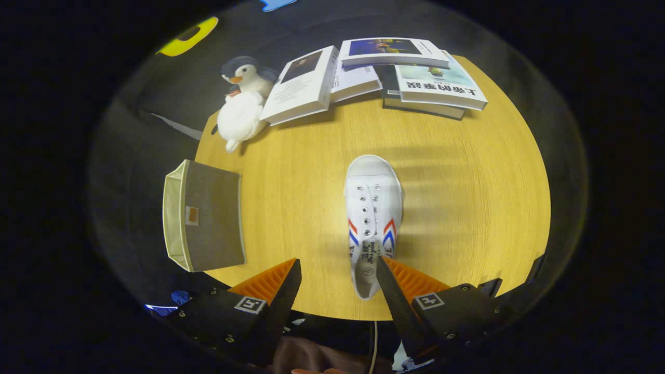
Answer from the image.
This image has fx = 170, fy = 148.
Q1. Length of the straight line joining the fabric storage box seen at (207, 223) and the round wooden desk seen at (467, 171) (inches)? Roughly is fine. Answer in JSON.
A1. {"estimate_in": 20}

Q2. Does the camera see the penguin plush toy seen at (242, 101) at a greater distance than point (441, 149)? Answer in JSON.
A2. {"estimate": true}

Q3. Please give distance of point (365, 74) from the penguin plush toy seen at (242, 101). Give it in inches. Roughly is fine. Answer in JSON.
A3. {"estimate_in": 11}

